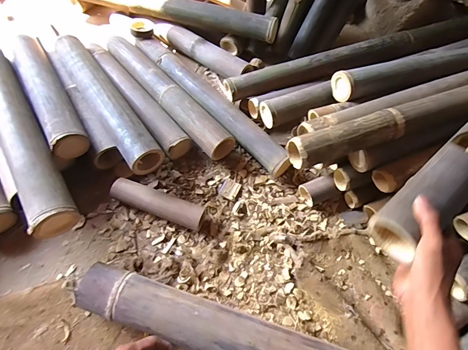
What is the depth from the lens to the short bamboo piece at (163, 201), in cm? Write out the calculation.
Opposite edges: (111, 187), (202, 220)
True size across the view ≈ 22.3 cm
Size in the image = √((202 - 111)² + (220 - 187)²) = 97 px
Focal length ≈ 290 px
Distance = focal length · true size / size in the image = 290 · 22.3 / 97 = 66.7 cm
